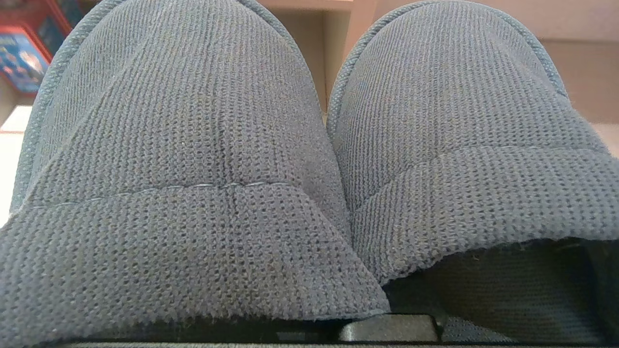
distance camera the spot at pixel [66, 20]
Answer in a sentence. The distance from the camera to the spot at pixel [66, 20] is 73.3 centimetres.
